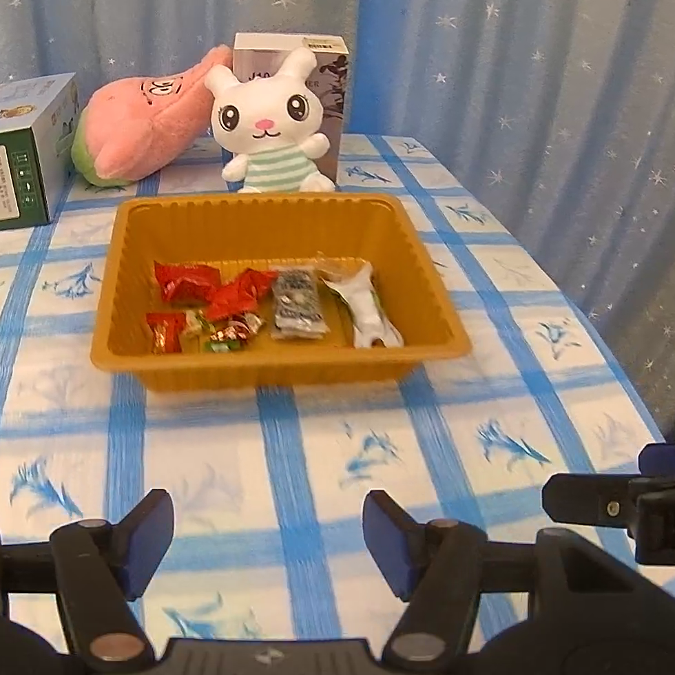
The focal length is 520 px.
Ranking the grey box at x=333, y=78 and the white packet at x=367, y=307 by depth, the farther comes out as the grey box.
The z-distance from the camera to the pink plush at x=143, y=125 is 55.2 centimeters.
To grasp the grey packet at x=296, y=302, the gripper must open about 4.0 centimeters.
